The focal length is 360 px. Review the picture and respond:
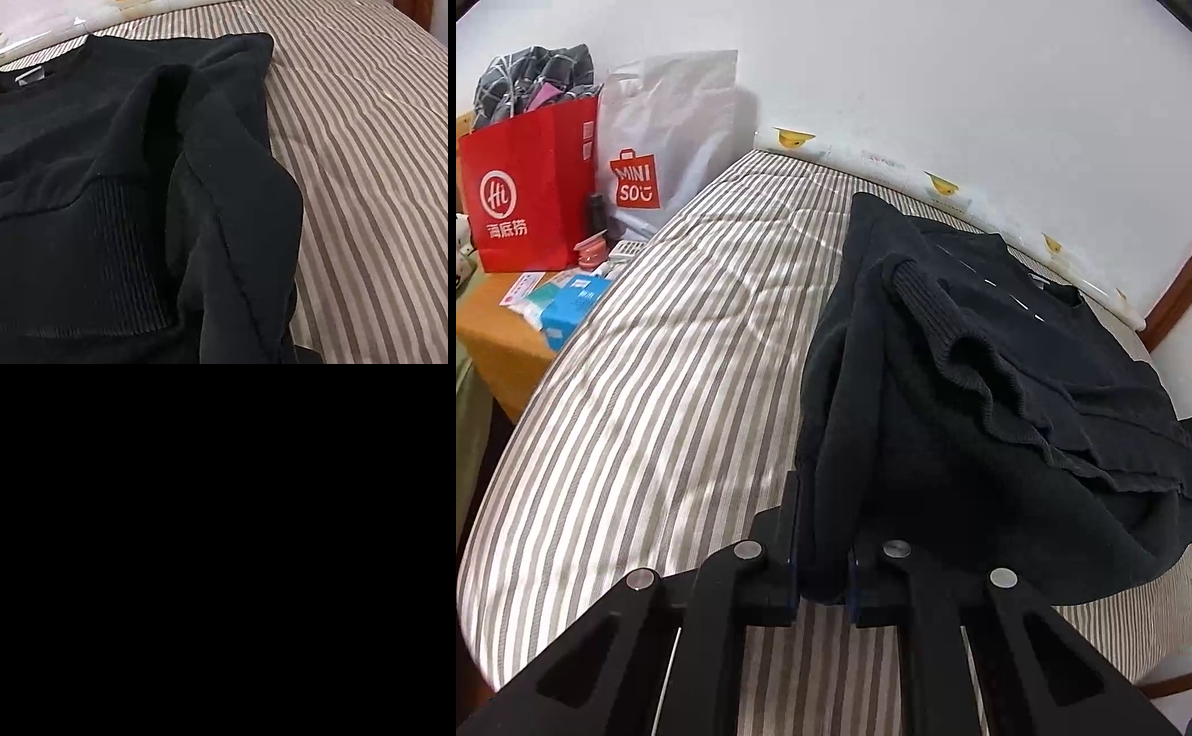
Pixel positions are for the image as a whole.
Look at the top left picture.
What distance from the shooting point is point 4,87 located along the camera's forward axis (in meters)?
0.40

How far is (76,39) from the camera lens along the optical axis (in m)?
0.50

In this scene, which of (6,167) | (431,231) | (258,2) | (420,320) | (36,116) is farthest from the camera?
(258,2)

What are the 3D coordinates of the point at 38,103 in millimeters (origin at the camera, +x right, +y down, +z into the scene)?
(-194, -87, 338)

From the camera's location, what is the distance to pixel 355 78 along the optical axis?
325 mm

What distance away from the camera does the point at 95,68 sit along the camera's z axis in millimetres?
369

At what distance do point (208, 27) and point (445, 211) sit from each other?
358 millimetres

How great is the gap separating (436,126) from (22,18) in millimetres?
632

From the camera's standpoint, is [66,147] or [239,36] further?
[239,36]

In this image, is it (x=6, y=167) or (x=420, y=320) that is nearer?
(x=420, y=320)

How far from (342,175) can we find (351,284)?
86 mm

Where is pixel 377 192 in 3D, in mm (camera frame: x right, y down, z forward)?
(102, 5, 226)

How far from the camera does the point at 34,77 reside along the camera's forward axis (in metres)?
0.40

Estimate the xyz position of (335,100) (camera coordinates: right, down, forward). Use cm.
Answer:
(9.6, -7.2, 30.0)

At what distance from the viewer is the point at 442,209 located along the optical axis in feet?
0.68

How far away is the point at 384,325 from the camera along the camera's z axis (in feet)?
0.53

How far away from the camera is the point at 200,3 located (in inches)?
19.63

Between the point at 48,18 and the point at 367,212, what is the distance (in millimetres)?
560

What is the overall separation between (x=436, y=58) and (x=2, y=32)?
26.07 inches

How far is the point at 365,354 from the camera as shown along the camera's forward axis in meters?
0.15

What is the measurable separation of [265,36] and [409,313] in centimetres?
30.7

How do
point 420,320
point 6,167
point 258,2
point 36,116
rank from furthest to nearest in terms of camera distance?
point 258,2, point 36,116, point 6,167, point 420,320

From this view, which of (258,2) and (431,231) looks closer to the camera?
(431,231)
